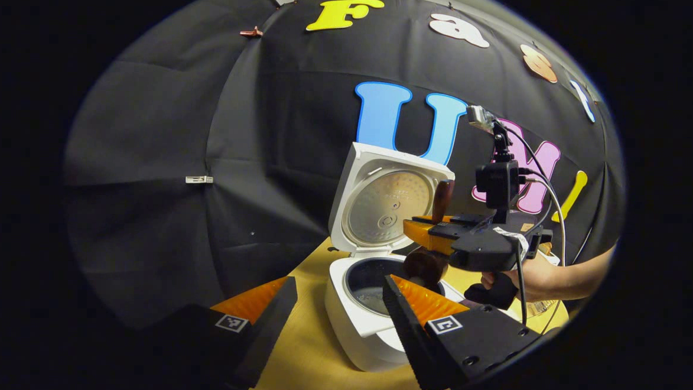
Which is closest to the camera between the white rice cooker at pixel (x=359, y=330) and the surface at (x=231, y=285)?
The white rice cooker at pixel (x=359, y=330)
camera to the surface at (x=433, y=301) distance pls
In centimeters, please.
9.3cm
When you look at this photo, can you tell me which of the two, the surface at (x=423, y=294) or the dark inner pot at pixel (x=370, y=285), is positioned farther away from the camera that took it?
The dark inner pot at pixel (x=370, y=285)
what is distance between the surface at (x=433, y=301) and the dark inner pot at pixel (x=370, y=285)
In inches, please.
14.4in
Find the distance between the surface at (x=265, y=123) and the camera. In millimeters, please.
578mm
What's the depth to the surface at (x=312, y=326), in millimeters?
297mm
